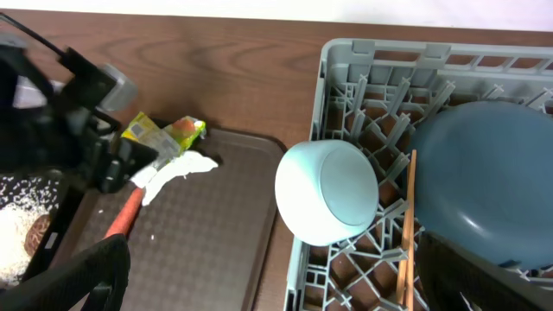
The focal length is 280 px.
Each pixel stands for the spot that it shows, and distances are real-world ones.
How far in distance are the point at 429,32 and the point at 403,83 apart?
0.192 meters

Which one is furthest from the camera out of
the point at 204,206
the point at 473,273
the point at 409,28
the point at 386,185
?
the point at 409,28

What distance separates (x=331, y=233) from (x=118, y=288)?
214 millimetres

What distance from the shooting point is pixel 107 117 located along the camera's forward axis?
383 millimetres

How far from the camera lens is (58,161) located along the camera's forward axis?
279mm

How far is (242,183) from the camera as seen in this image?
0.427 m

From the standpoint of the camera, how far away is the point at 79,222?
1.412 feet

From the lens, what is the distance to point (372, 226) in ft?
1.200

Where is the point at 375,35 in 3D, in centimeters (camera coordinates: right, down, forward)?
(18.4, -21.4, 50.5)

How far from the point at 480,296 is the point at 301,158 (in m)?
0.219

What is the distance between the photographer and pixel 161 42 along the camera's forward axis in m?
0.567

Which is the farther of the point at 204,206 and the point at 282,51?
the point at 282,51

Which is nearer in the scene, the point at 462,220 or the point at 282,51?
the point at 462,220

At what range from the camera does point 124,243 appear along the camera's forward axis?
0.303 ft

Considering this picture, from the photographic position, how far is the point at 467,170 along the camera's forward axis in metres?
0.298

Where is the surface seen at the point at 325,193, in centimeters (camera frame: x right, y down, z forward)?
(4.8, 3.8, 26.4)

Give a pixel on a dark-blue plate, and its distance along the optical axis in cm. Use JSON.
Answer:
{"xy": [489, 185], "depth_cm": 29.0}

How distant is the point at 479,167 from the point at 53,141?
43.6 cm

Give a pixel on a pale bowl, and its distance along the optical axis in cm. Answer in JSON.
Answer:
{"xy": [327, 191], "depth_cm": 26.6}
